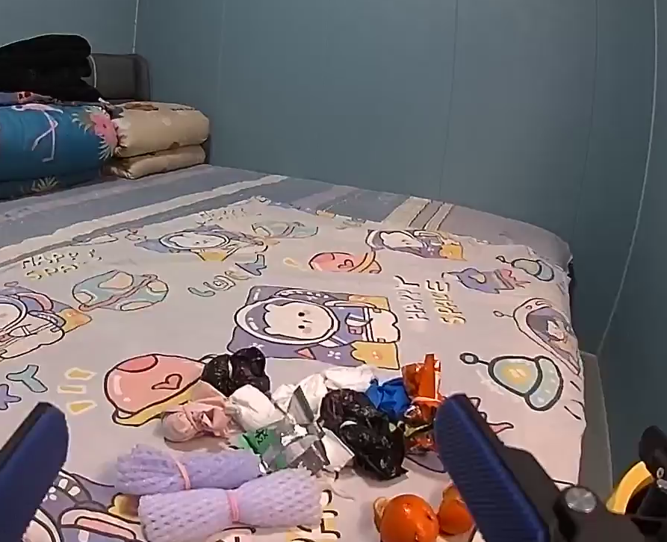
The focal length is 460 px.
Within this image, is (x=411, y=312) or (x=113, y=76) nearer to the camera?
(x=411, y=312)

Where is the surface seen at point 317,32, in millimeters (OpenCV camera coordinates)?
(-38, -1096, 1920)

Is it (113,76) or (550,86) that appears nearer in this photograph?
(550,86)

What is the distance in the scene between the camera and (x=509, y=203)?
1786 mm

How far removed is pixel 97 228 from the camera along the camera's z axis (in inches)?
42.93

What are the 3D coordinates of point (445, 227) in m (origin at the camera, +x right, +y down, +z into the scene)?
(0.365, -0.139, 1.454)

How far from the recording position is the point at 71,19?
74.57 inches

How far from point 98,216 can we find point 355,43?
133.5 centimetres

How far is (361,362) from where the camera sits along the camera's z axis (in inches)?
25.14

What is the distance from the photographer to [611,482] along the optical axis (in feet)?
3.38

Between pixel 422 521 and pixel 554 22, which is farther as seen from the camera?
pixel 554 22

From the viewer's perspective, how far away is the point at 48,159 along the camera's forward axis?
1.36 m

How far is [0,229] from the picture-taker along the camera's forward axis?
3.281 ft

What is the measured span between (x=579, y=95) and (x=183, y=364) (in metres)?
1.74

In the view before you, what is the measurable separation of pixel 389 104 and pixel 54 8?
1.78 metres

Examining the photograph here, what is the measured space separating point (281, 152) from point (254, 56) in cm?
51.4

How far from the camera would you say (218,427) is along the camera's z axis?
41.8cm
